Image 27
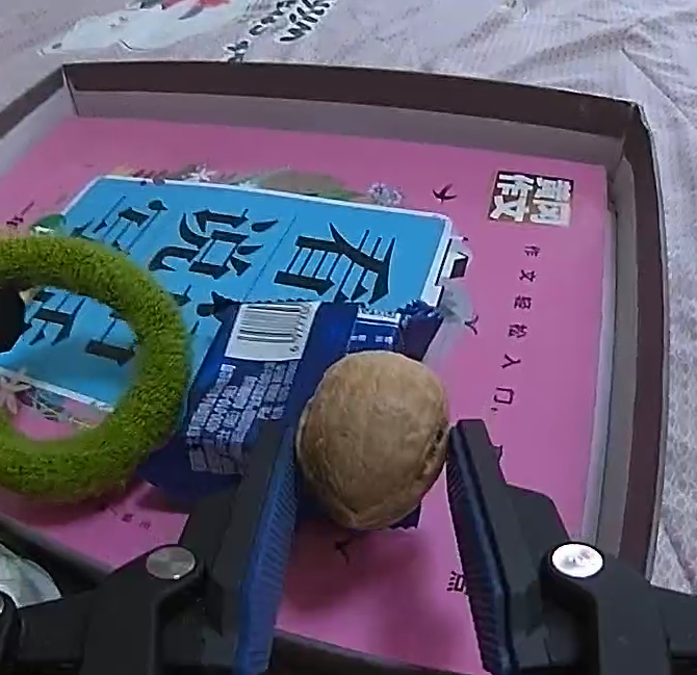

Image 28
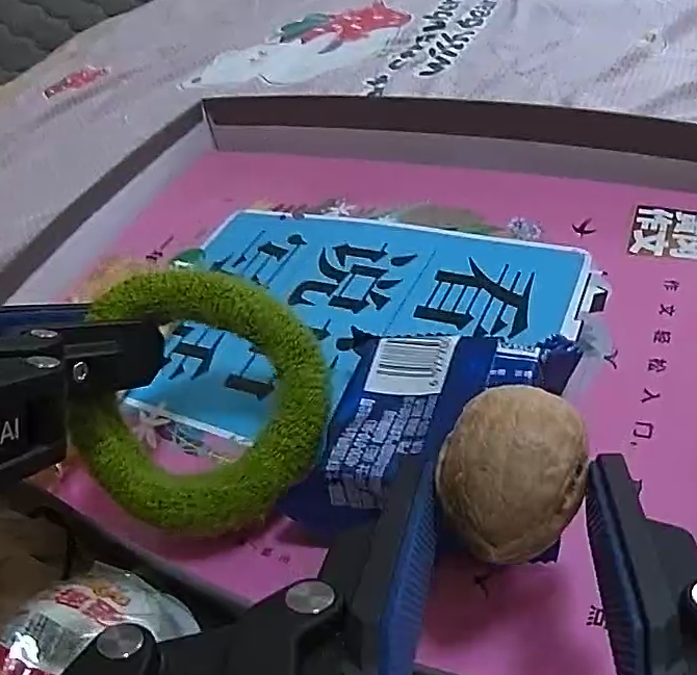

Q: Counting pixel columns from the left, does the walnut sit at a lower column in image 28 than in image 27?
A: no
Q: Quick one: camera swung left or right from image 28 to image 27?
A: right
